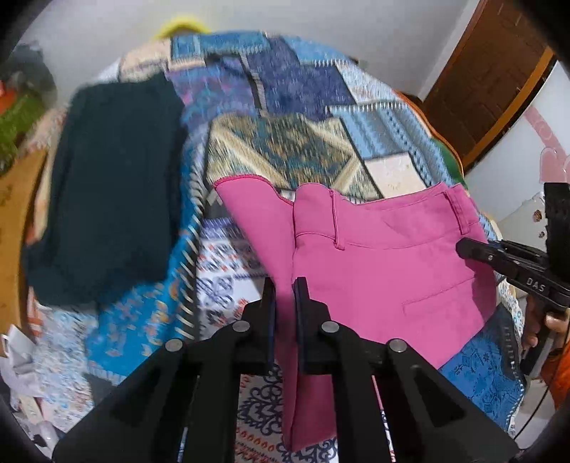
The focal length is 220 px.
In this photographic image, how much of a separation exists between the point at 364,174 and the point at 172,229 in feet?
0.897

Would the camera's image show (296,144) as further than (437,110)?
No

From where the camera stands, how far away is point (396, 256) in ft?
0.523

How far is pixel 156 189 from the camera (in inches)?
6.34

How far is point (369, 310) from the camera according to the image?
0.416 feet

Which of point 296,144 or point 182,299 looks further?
point 296,144

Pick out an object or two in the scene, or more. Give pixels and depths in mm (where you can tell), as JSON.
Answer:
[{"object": "patterned patchwork bedspread", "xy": [292, 149], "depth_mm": 260}, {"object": "brown wooden door", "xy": [488, 74]}, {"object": "dark teal garment", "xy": [110, 185], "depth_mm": 162}]

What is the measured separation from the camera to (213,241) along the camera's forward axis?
184 mm

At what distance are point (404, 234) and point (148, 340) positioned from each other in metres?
0.217

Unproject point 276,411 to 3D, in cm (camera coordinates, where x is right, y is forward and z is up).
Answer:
(-0.6, 10.7, -12.0)

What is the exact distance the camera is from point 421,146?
332 millimetres

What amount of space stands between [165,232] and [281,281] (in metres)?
0.107

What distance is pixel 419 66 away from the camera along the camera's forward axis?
1292mm

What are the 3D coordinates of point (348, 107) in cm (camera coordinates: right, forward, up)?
(12.2, 37.1, 24.1)

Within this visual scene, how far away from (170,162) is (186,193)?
35 millimetres

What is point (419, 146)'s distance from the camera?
0.332m

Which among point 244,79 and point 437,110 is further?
point 437,110

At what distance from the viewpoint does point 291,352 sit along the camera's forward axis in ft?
0.308
